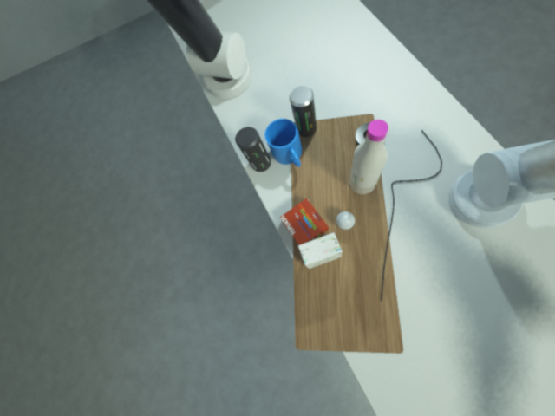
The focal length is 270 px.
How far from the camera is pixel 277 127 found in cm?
65.5

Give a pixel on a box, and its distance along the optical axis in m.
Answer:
(304, 223), 0.608 m

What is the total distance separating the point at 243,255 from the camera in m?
1.488

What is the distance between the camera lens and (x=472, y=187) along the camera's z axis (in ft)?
1.786

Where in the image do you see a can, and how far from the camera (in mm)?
(253, 148), 583 mm

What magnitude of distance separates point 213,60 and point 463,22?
1754 mm

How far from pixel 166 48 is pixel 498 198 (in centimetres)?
233.8

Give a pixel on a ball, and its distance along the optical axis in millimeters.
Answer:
(345, 220), 581 millimeters

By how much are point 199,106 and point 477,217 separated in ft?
5.721

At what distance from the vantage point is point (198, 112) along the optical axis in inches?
71.81

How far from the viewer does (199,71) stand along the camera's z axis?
72.3cm

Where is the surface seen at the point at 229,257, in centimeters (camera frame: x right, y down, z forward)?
(-26.7, 27.6, 149.9)

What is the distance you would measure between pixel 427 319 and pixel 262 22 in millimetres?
924

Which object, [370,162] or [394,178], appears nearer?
[370,162]

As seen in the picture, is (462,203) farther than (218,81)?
No

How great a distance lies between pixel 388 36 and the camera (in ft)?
2.421

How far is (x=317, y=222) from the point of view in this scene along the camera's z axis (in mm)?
603

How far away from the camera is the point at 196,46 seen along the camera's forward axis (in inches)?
24.43

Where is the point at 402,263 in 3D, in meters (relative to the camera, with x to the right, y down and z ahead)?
(0.266, 0.117, 0.574)

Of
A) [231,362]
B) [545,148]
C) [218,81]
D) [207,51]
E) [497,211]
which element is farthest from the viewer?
[231,362]
